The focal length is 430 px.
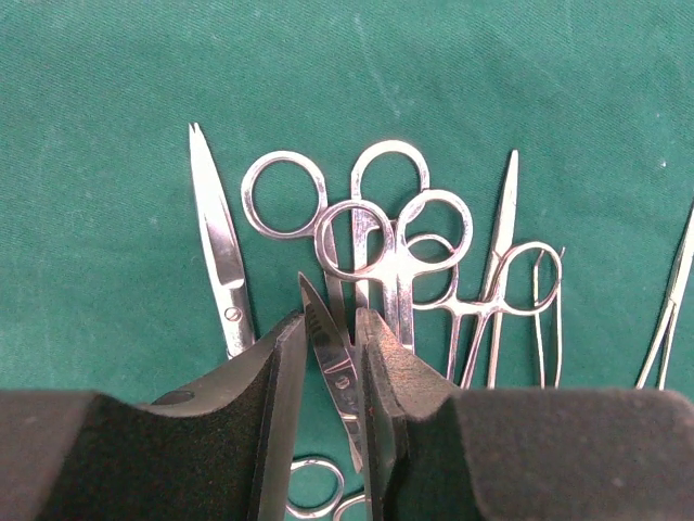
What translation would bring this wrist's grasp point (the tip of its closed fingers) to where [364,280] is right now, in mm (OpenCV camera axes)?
(12, -13, 1)

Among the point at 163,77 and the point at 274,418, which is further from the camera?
the point at 163,77

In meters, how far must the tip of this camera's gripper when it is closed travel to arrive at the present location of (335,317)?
0.005

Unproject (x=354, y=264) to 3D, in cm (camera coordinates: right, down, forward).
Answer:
(0.1, -0.1, 14.9)

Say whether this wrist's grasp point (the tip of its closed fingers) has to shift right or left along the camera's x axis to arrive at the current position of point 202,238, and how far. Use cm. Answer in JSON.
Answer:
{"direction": "left", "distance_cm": 4.1}

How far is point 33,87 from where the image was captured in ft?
0.39

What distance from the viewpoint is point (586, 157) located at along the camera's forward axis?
0.489 ft

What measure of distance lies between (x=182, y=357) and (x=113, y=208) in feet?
0.18

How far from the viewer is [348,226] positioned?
14.5 centimetres

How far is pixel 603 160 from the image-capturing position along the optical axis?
15.0 centimetres

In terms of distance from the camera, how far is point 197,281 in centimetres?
14.3

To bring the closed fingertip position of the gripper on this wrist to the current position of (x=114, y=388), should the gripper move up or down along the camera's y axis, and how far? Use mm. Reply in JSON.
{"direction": "down", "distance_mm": 25}

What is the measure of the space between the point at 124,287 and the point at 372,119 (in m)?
0.10

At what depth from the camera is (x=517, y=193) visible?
150 millimetres

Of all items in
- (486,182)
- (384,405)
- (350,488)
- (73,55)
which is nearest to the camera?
(384,405)

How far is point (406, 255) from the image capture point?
0.489ft

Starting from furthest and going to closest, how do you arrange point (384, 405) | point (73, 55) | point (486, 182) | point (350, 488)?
point (350, 488)
point (486, 182)
point (73, 55)
point (384, 405)

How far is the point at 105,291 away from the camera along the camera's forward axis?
0.458 ft

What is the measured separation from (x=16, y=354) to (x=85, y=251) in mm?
45

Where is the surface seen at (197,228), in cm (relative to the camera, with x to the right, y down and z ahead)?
(-5.0, -1.2, 13.8)

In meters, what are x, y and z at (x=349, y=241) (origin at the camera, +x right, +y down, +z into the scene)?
(0.000, -0.009, 0.147)

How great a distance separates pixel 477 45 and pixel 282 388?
116 millimetres

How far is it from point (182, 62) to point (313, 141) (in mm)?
43

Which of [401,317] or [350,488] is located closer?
[401,317]

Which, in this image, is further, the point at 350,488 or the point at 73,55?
the point at 350,488

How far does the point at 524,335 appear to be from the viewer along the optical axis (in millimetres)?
170

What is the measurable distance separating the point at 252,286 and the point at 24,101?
8.4 cm
